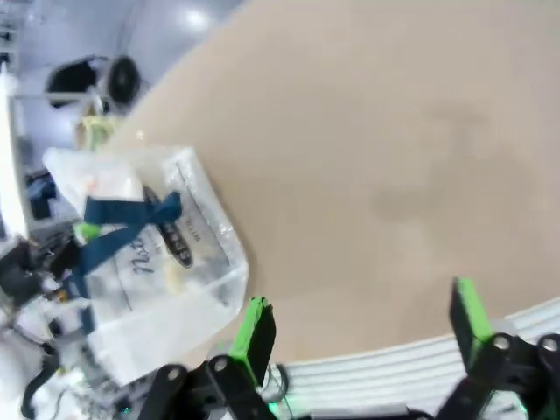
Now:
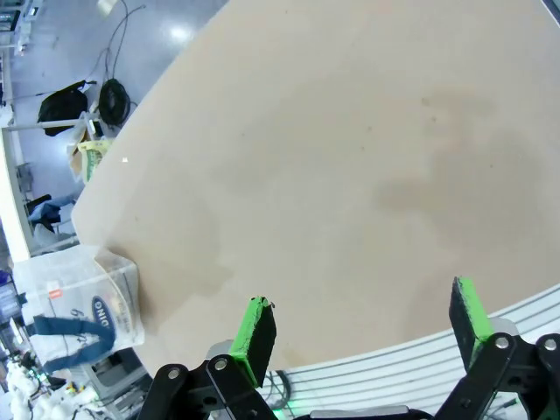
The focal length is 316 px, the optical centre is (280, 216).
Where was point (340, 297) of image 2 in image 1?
[355, 293]
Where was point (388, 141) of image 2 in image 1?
[418, 143]
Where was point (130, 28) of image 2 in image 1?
[148, 6]
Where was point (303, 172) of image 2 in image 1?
[331, 165]
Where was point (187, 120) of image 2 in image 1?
[215, 100]
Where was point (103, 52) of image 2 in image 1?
[117, 28]
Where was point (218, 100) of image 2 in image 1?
[250, 83]
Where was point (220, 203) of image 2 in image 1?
[241, 187]
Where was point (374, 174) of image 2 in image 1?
[402, 174]
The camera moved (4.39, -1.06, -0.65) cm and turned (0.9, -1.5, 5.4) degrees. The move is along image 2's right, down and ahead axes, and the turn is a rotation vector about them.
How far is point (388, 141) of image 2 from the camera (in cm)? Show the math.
In image 1: (418, 143)
Lens distortion: too large to triangulate
Depth ≈ 39.3 cm
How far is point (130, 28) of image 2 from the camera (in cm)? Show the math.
In image 1: (148, 6)
Lens distortion: too large to triangulate
Depth ≈ 151.0 cm
